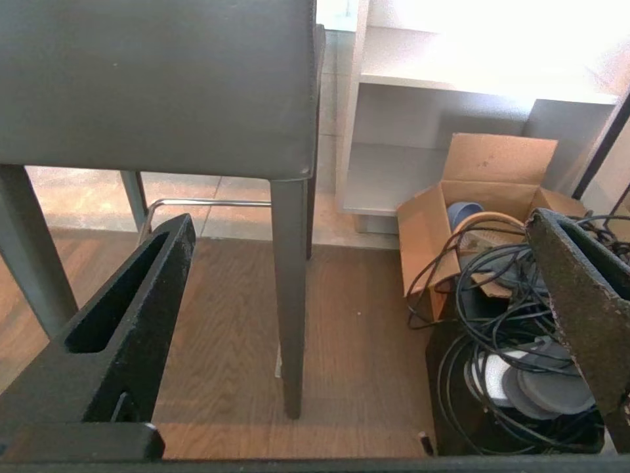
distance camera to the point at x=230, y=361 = 0.877 meters
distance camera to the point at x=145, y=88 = 0.383 meters
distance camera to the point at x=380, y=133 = 1.333 meters
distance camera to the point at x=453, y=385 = 0.614 meters
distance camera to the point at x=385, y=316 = 0.972 meters
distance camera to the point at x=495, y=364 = 0.566 meters
